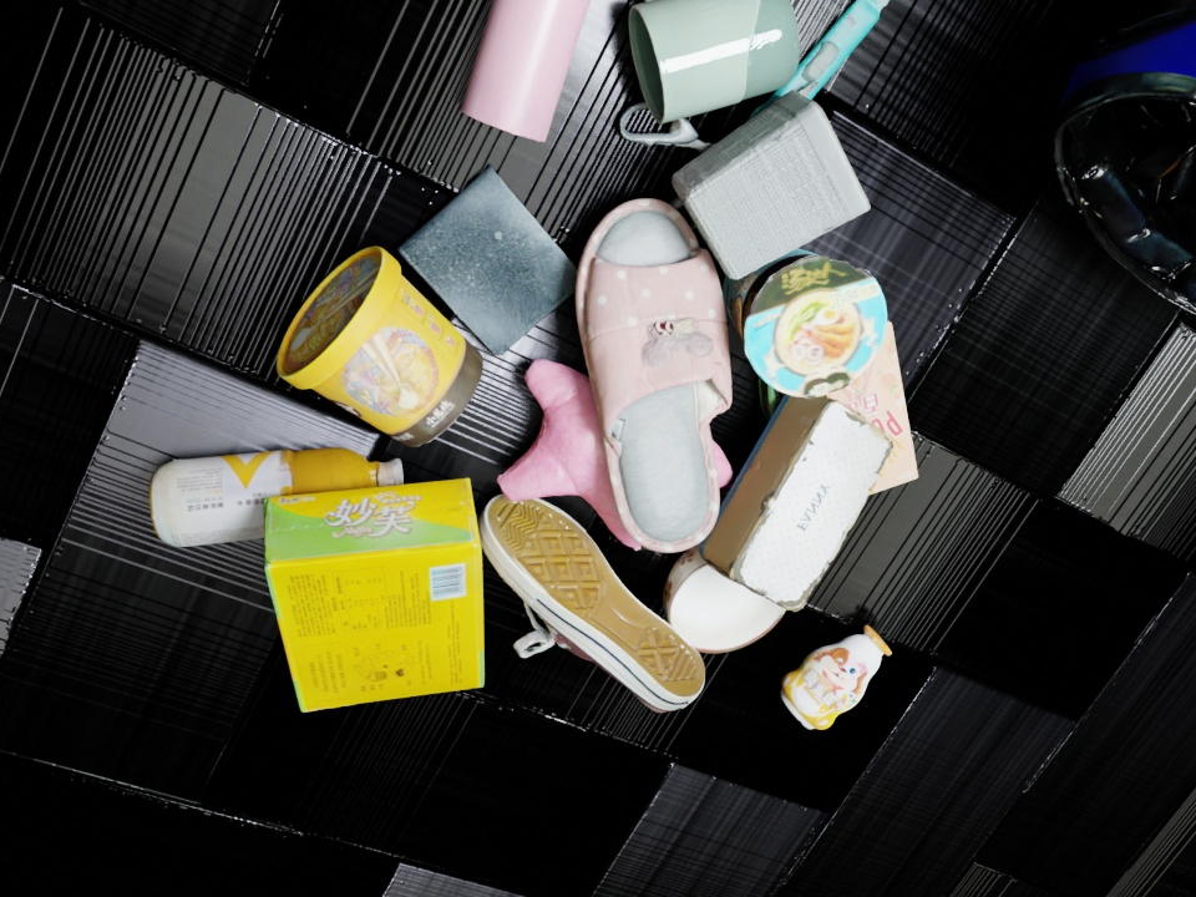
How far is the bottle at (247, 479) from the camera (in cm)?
90.0
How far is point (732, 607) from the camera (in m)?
0.986
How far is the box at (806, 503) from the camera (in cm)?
93.4
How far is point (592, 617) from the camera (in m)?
0.932
